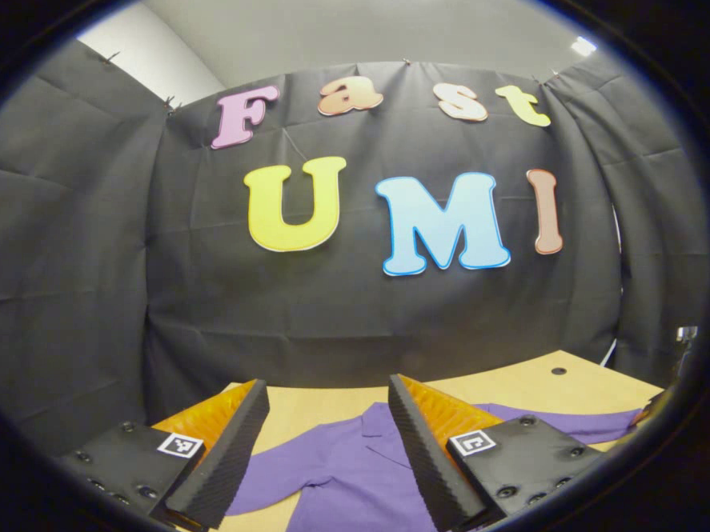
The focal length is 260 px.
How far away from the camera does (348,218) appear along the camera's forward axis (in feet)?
2.562

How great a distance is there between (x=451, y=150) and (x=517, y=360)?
0.855 meters

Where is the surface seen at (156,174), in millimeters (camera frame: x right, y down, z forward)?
(-963, -521, 899)

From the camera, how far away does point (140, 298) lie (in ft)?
2.601

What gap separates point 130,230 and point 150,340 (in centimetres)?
55.7

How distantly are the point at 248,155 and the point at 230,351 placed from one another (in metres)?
0.864

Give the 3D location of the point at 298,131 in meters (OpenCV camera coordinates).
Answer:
(-0.214, -0.613, 0.875)

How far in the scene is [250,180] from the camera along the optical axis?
850 millimetres

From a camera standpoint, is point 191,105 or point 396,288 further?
point 191,105

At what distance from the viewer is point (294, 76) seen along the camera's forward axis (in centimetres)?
94.5

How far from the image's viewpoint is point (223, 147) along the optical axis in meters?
0.899

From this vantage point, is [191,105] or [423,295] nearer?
[423,295]

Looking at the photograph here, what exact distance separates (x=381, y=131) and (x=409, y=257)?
0.539 meters

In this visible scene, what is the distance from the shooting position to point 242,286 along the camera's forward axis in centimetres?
79.4

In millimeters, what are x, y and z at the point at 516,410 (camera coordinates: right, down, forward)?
(392, 379, 416)

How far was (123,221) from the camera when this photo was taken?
0.729m

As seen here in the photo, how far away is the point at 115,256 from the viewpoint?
2.221 ft

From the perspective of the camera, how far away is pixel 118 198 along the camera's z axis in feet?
2.260

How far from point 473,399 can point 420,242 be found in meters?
0.533

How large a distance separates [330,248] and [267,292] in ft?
0.853

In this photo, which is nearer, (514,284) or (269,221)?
(514,284)
